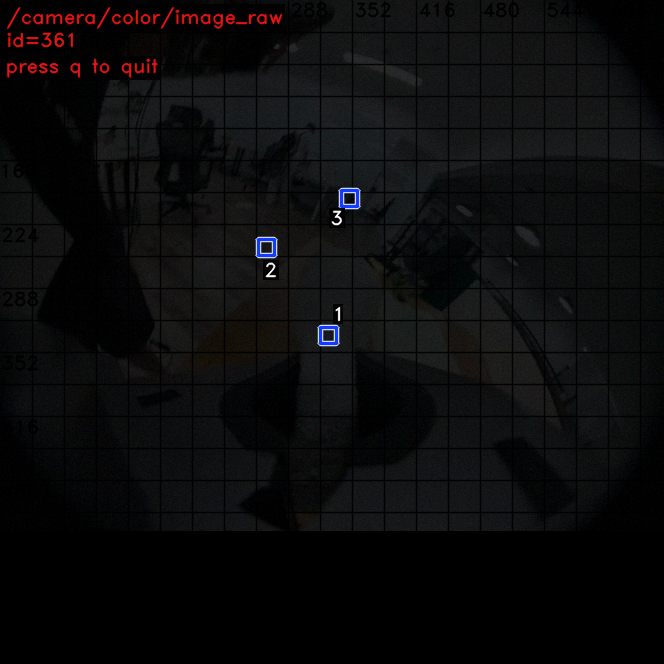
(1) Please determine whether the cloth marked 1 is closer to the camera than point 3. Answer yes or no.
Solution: Yes.
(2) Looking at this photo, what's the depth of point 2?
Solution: 1.75 meters.
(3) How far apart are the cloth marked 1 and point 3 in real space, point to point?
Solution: 3.45 meters.
